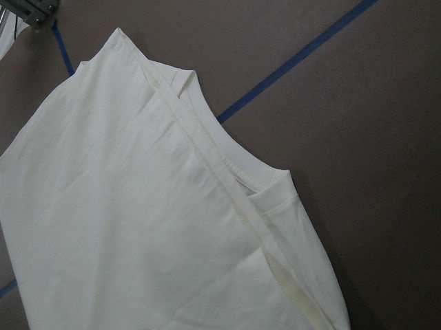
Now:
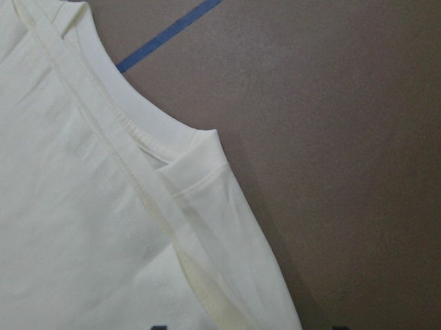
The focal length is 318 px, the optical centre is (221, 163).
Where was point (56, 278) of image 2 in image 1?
[188, 264]
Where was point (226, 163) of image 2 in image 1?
[296, 195]
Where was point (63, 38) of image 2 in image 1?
[179, 97]
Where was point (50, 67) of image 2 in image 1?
[172, 120]
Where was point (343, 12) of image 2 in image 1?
[386, 77]
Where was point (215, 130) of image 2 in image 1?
[288, 171]
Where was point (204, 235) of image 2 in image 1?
[282, 242]
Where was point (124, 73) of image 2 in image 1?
[222, 124]
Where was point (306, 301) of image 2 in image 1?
[351, 290]
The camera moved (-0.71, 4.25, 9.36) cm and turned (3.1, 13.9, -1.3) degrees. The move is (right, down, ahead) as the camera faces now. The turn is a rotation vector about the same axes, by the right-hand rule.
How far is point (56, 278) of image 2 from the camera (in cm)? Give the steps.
In image 1: (188, 264)
Lens distortion: small
With the camera's turn undone = (188, 264) rotated by (-3.1, -13.9, 1.3) degrees = (102, 288)
Disparity in x = 102 - 56 = 46 px
Pixels from centre = 102 - 221 = -119 px
Depth = (focal length · move right - pixels from centre · move ahead) / disparity = (318 · (-0.71) - (-119) · 9.36) / 46 = (-225.78 - (-1113.84)) / 46 = 888.06 / 46 = 19.3 cm
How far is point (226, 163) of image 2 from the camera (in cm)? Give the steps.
In image 1: (296, 195)
Lens distortion: small
With the camera's turn undone = (296, 195) rotated by (-3.1, -13.9, 1.3) degrees = (217, 212)
Disparity in y = 212 - 163 = 49 px
Pixels from centre = 212 - 163 = 49 px
Depth = (focal length · move down - pixels from centre · move ahead) / disparity = (318 · 4.25 - 49 · 9.36) / 49 = (1351.5 - 458.64) / 49 = 892.86 / 49 = 18.2 cm
